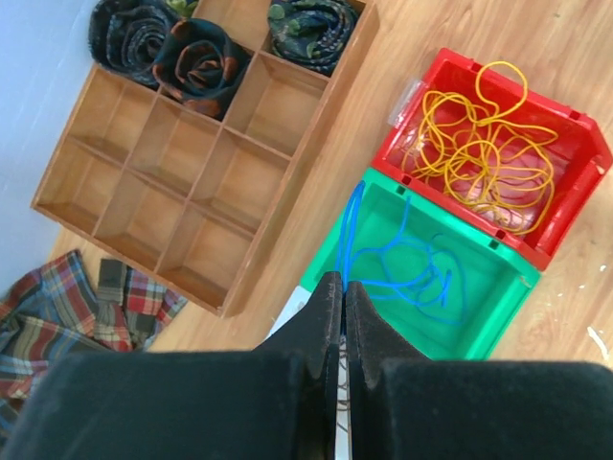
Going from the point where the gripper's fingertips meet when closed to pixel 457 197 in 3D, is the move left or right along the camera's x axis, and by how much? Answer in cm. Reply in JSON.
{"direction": "right", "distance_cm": 12.3}

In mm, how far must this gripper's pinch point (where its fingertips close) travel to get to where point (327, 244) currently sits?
213

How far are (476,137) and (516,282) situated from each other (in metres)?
0.146

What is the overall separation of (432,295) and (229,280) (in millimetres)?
220

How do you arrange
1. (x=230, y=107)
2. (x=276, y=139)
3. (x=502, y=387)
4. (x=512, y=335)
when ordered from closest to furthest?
(x=502, y=387) → (x=512, y=335) → (x=230, y=107) → (x=276, y=139)

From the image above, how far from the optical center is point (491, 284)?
390 mm

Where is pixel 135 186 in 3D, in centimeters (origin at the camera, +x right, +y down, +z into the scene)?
(-19.0, -4.9, 48.2)

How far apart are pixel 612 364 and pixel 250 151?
0.423 m

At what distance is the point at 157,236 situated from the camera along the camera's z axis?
1.619 feet

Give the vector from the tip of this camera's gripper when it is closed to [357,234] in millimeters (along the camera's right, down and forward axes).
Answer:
(40, -15, 283)

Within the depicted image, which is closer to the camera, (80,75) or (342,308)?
(342,308)

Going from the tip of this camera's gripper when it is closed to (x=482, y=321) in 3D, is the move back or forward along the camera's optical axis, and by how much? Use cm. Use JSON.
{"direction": "forward", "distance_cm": 21.3}

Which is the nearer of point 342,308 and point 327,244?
point 342,308

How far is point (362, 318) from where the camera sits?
0.101 meters

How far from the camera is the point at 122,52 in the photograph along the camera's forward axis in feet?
1.484

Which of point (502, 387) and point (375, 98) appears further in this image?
point (375, 98)

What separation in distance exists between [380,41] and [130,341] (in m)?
0.434

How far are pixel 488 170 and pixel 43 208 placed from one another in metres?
0.477

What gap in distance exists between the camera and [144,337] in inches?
19.22

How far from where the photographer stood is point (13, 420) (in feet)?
1.645

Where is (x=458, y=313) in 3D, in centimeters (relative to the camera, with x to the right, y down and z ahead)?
(15.2, 8.4, 40.0)

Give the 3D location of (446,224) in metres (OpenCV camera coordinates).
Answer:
(0.117, -0.004, 0.335)

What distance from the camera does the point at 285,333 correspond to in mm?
93

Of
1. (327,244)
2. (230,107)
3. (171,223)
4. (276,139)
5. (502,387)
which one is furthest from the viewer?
(171,223)

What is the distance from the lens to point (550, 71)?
389 mm

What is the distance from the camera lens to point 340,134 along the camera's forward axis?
1.460 feet

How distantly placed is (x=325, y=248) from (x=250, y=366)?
1.076ft
